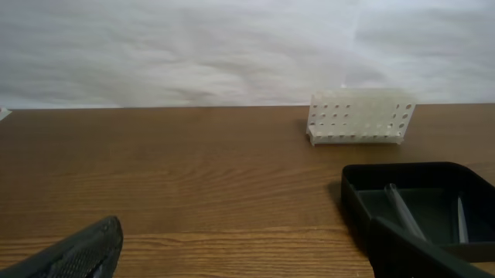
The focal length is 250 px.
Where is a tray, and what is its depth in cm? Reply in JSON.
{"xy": [356, 205], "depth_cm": 30.8}
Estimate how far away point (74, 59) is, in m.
0.567
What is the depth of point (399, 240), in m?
0.078
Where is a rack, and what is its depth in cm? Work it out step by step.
Pixel: (360, 116)
Endpoints: (307, 117), (411, 115)
Apparent span = √((411 − 307)² + (117 − 115)²) = 104 px
True span ≈ 18.9 cm
Depth = focal length × true span / apparent span = 250 × 18.9 / 104 = 45.4 cm
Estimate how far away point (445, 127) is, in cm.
55.2
